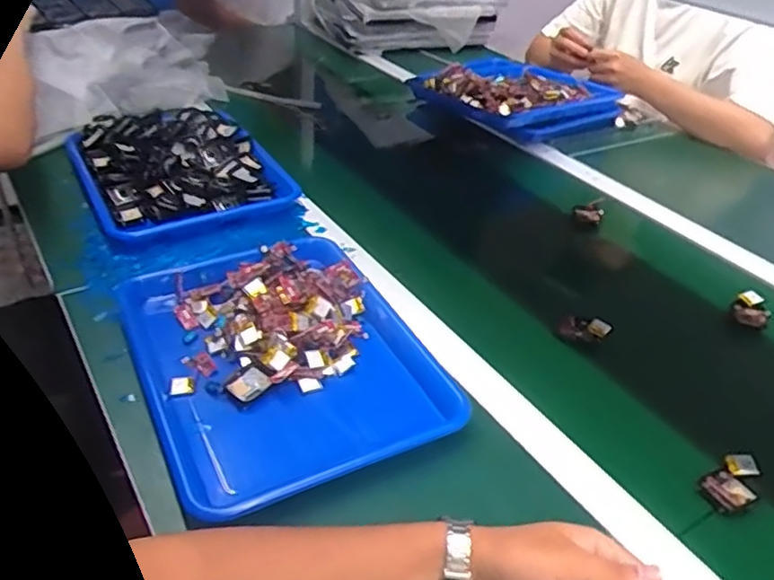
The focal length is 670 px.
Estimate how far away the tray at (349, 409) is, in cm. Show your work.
Endpoints: (177, 497), (468, 399)
Real span: about 29.8 cm
Apparent span = sqrt((468 - 177)^2 + (497 - 399)^2) = 307 px
Distance = focal length * real span / apparent span = 670 * 29.8 / 307 = 65.0 cm
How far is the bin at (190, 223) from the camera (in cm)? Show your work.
Endpoints: (81, 189), (301, 194)
Real span: about 29.8 cm
Apparent span = sqrt((301 - 81)^2 + (194 - 189)^2) = 220 px
Distance = focal length * real span / apparent span = 670 * 29.8 / 220 = 90.8 cm
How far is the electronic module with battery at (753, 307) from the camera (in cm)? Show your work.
Endpoints: (730, 311), (770, 311)
Real span: about 4.5 cm
Apparent span = 770 - 730 = 40 px
Distance = focal length * real span / apparent span = 670 * 4.5 / 40 = 75.4 cm
